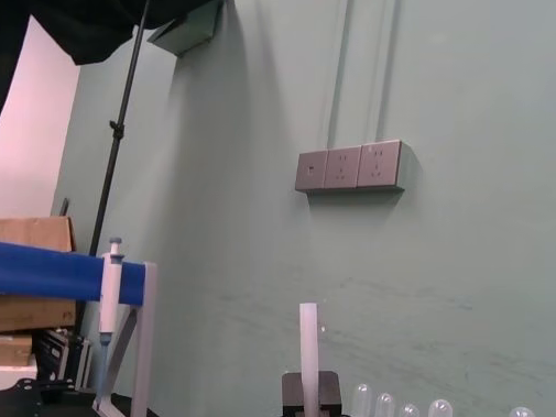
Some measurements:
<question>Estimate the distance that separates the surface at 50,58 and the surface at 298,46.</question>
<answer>198.2 cm</answer>
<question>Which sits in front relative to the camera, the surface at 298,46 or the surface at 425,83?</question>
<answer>the surface at 425,83</answer>
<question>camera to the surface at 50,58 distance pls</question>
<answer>252.3 cm</answer>
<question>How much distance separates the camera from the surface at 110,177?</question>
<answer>118.9 cm</answer>
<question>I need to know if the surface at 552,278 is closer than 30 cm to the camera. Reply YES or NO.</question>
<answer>NO</answer>
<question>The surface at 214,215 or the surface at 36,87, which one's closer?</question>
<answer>the surface at 214,215</answer>
